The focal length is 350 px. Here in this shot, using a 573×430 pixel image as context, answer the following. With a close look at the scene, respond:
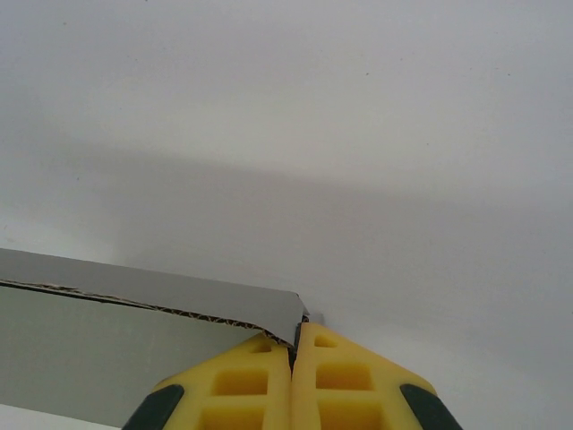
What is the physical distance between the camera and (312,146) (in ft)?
0.835

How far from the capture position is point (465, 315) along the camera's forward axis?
20.2 centimetres

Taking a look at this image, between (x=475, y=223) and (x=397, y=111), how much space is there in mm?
96

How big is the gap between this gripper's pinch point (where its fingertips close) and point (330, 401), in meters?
0.035

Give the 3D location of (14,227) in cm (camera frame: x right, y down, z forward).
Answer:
(-21.3, 1.0, 26.9)

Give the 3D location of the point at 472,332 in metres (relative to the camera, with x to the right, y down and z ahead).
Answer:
(0.105, 0.068, 0.199)

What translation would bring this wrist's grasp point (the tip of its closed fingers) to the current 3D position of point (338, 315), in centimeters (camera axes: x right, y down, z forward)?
(3.0, 2.6, 11.9)

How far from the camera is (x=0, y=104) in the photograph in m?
0.318

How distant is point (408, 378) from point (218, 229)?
19.2 cm

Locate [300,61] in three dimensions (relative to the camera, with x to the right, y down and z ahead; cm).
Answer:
(1.0, -12.4, 28.2)

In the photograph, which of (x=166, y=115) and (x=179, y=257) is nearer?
(x=179, y=257)

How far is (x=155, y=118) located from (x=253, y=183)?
0.348 ft

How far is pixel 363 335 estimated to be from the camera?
0.679 feet

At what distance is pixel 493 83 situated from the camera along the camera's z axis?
250mm

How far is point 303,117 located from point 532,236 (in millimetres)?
171

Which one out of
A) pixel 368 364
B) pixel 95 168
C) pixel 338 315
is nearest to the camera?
pixel 368 364

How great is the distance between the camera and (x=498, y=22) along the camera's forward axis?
0.876 feet

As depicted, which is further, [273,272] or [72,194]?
[72,194]

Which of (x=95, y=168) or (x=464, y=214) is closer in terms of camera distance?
(x=464, y=214)

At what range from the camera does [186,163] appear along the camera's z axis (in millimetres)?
265

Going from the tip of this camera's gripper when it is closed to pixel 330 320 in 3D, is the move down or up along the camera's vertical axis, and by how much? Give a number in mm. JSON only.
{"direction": "down", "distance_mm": 29}

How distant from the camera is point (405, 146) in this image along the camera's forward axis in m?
0.244

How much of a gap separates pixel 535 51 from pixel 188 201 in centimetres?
27.7

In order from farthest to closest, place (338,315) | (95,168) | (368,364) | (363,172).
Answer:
(95,168)
(363,172)
(338,315)
(368,364)

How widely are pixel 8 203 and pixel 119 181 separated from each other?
96mm

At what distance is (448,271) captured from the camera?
0.212 meters

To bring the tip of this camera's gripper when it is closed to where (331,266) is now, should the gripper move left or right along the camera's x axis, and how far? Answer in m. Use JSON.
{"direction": "right", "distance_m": 0.027}
